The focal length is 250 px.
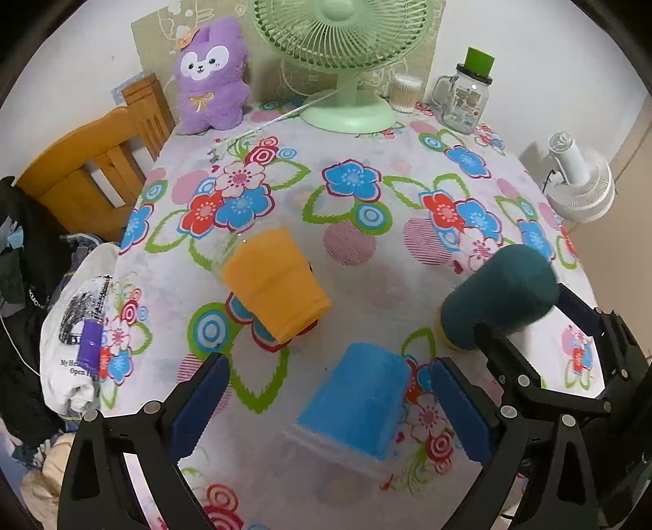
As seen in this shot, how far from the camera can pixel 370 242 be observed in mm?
254

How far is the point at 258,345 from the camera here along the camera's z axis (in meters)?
0.21

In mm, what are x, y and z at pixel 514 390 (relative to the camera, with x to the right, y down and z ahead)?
(86, 49, 84)

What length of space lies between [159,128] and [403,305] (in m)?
0.55

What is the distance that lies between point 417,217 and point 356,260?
0.10m

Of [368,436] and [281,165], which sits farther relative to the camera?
[281,165]

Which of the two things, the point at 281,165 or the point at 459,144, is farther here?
the point at 459,144

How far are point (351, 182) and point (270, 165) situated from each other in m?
0.11

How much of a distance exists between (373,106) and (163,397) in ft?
1.70

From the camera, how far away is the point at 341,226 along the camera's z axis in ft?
0.86

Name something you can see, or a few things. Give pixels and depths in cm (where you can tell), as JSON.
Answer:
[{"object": "orange cup", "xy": [276, 281], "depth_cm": 17.2}, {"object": "wooden chair", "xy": [89, 175]}, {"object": "blue cup", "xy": [358, 408], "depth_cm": 13.3}]

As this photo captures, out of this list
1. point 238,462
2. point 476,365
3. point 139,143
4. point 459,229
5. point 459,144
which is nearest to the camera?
point 238,462

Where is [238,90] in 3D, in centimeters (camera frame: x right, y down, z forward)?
(-15.1, -32.7, 30.8)

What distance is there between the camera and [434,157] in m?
0.33

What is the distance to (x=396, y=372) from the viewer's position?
6.03 inches

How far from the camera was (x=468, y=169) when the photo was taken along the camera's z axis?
1.065 feet

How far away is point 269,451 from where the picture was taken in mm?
169

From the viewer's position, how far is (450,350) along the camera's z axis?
0.680 ft
